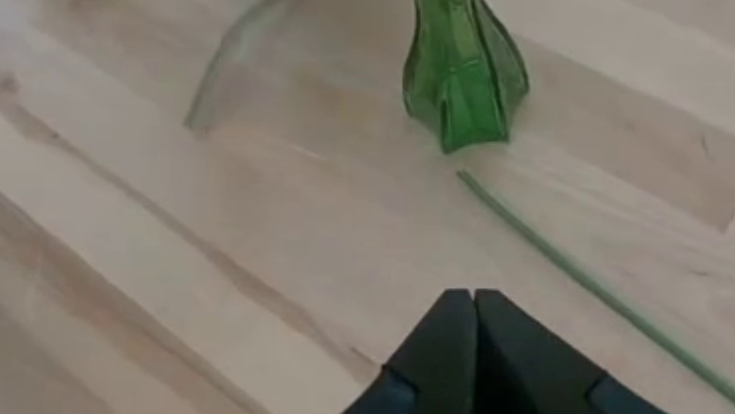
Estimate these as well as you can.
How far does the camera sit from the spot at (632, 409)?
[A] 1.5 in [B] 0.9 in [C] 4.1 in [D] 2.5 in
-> D
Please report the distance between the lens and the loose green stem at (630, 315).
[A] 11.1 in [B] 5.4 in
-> A
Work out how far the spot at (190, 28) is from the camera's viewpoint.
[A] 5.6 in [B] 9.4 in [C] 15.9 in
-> C
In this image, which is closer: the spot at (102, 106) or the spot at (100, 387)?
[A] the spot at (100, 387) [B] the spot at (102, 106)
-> A
